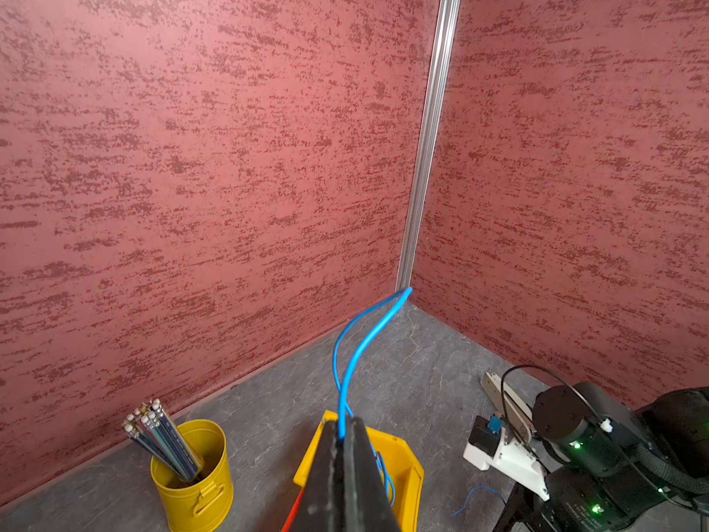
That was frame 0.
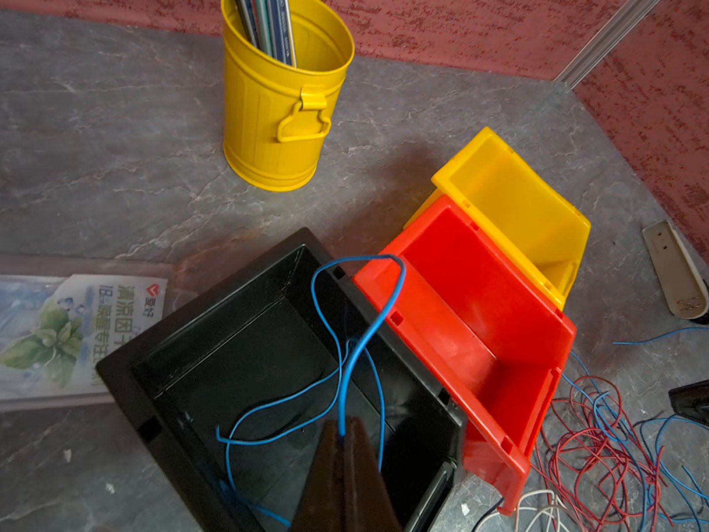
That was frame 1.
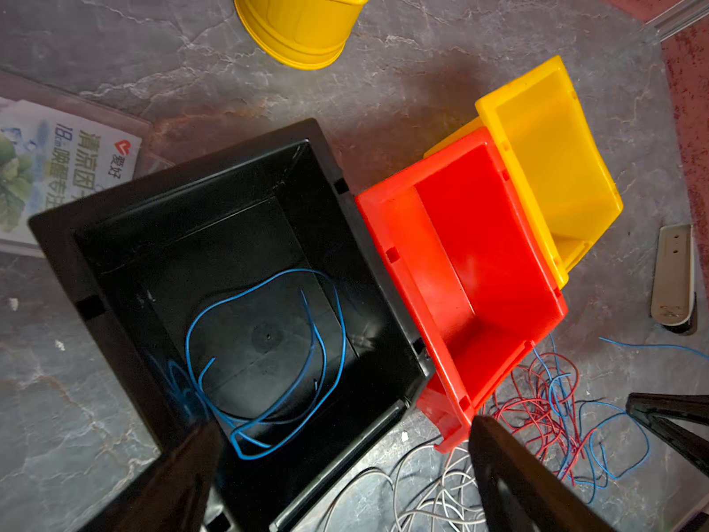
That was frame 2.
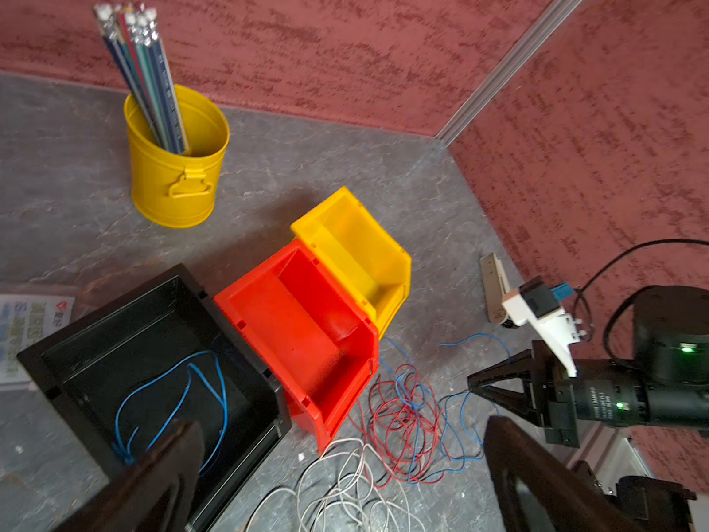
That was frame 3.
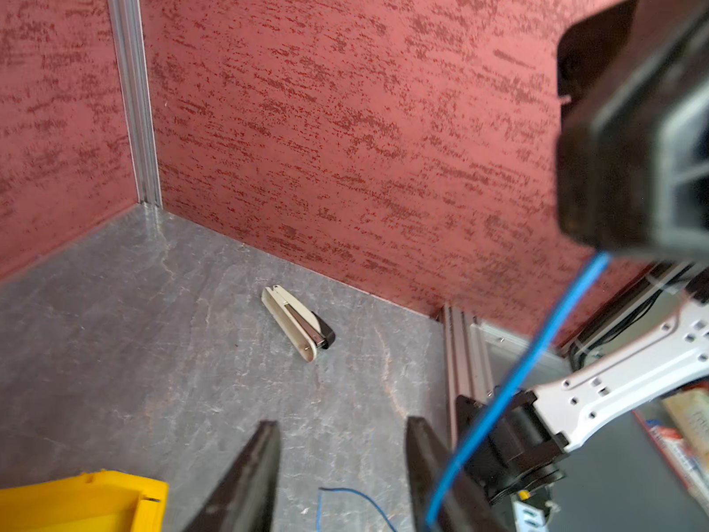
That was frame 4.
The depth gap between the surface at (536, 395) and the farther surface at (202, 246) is 24.3 centimetres.
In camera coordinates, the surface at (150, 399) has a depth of 38.2 centimetres.
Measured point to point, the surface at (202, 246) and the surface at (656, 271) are 86.5 centimetres apart.
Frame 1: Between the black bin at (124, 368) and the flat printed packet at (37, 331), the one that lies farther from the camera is the flat printed packet.
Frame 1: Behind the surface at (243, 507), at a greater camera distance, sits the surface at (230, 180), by 10.1 centimetres.
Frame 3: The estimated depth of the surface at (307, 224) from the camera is 37.5 centimetres.
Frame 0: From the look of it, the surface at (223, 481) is 41.6 centimetres from the camera.
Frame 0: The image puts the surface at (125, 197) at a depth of 40.2 centimetres.
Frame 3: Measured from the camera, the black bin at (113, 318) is 23.0 centimetres away.
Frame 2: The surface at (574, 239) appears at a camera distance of 31.6 centimetres.
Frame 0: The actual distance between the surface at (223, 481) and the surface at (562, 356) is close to 77.0 centimetres.
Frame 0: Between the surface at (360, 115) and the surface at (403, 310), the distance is 54.3 centimetres.
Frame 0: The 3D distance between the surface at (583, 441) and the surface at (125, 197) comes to 60.0 centimetres.
